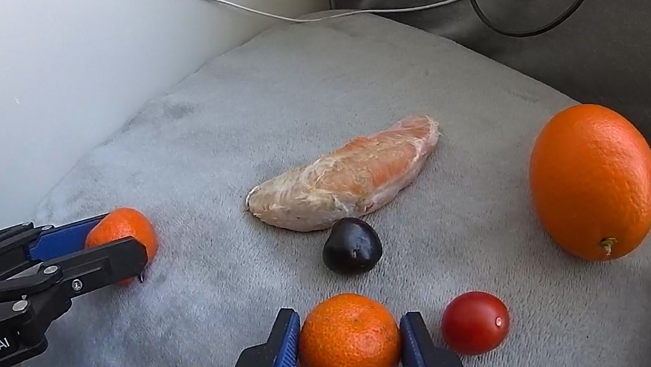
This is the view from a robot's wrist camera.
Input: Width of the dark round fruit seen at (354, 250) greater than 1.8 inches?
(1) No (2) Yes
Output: (1)
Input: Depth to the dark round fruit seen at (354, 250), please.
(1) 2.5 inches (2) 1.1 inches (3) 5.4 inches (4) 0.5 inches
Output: (3)
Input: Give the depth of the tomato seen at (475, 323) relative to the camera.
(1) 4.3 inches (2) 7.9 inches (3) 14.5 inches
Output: (1)
